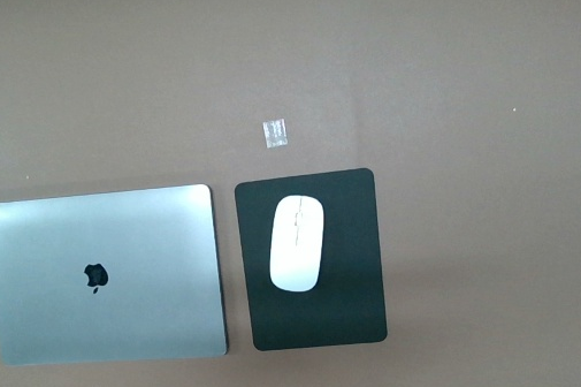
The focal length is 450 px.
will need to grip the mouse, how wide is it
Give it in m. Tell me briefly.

Maybe 0.057 meters.

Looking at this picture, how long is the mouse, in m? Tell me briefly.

My estimate is 0.109 meters.

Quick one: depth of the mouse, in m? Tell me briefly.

About 0.510 meters from the camera.

